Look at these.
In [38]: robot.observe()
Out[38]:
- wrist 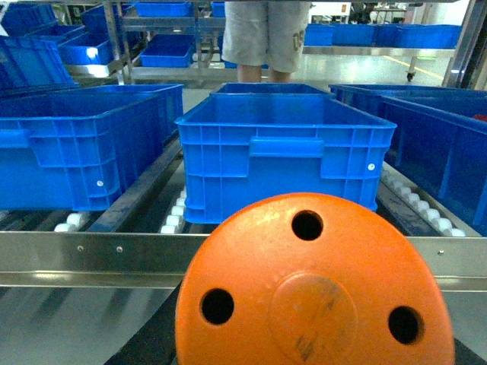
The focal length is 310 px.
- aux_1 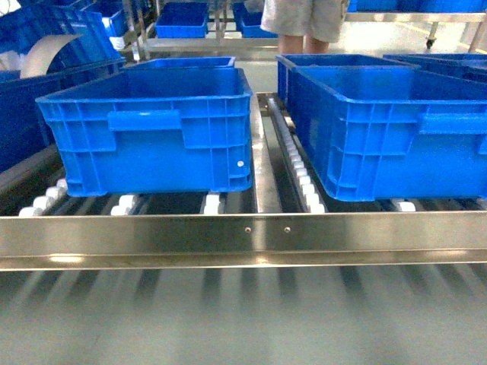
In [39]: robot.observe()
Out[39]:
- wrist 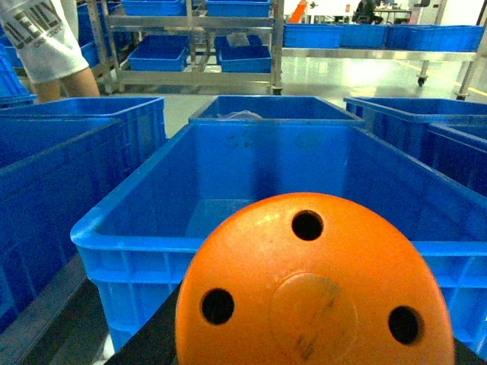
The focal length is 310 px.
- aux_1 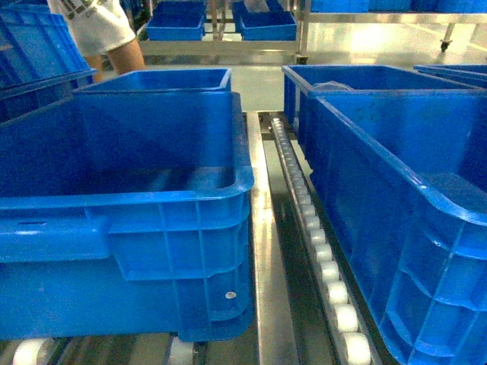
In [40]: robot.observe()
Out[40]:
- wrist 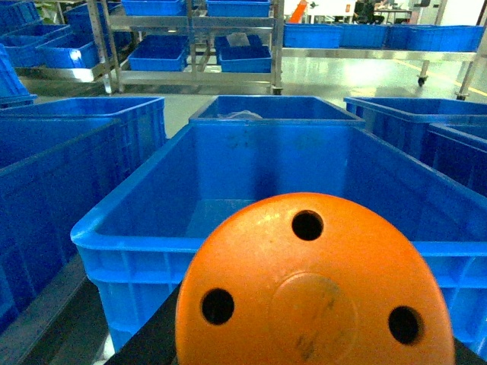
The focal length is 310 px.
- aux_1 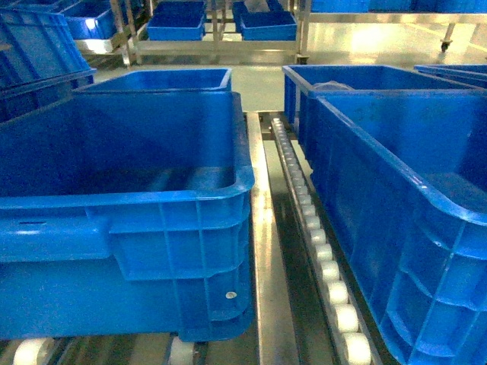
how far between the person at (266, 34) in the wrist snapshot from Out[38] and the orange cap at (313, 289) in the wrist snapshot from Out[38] 1594 mm
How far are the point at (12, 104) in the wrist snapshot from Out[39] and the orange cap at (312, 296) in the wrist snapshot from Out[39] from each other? 1176 mm
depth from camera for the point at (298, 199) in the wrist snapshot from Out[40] 76 mm
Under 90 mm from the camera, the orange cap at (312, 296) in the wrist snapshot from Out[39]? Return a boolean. True
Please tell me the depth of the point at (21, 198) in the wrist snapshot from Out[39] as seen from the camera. 334 mm
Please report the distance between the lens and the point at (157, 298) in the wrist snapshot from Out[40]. 209 mm
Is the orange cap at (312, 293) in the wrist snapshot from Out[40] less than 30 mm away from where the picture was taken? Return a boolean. False
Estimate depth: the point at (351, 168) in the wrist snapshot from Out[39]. 578 mm
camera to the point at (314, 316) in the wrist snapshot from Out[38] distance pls 67 mm
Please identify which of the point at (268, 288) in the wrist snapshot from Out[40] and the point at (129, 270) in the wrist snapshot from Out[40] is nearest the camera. The point at (268, 288) in the wrist snapshot from Out[40]
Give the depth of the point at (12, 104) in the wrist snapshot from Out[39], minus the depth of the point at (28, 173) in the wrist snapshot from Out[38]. 433 mm
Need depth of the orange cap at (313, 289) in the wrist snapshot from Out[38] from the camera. 69 mm
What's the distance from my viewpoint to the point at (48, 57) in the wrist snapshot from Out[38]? 1145 mm
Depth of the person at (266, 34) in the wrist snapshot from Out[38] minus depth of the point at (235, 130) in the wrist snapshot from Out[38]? 1034 mm
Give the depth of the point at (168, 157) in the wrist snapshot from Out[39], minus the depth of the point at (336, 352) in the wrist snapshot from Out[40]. 336 mm
